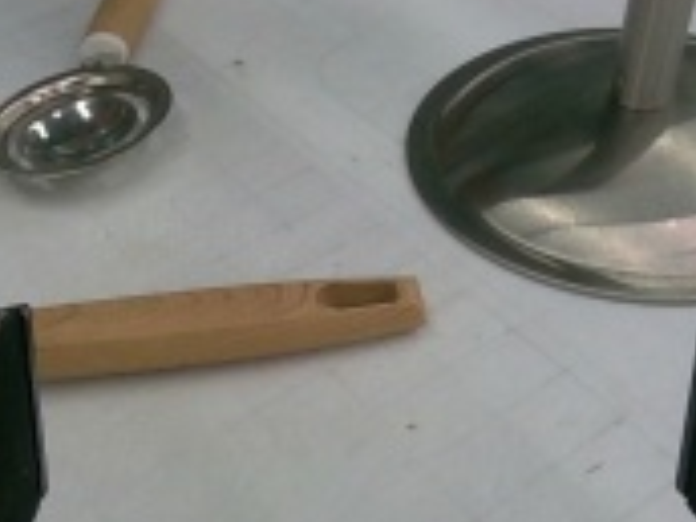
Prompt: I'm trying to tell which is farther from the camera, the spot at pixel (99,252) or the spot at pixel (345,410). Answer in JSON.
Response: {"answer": "spot at pixel (99,252)"}

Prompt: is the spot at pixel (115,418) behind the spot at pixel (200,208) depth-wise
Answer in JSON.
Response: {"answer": false}

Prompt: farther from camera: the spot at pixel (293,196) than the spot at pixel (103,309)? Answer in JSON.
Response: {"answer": true}

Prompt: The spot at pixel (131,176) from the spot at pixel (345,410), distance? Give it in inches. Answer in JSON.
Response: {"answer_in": 5.3}

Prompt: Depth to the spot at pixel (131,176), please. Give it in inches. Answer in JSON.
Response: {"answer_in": 12.3}

